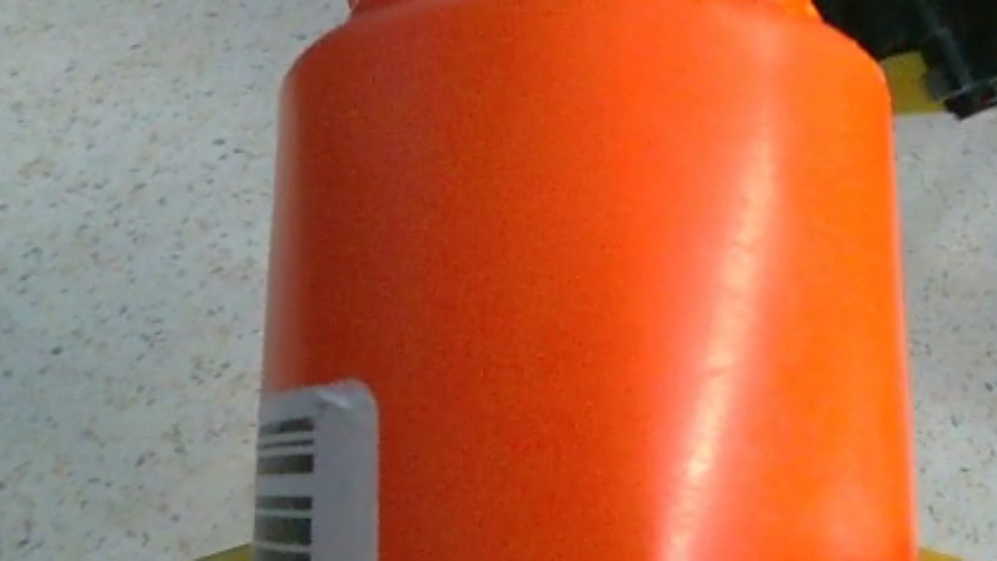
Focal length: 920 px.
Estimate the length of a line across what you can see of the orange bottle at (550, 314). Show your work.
True size ≈ 4.8 cm
Edge pixels: (269, 314), (901, 314)
Size in pixels = 901 - 269 = 632 px
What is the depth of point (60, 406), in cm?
29.1
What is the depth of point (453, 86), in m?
0.061
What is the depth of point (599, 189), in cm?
5.9
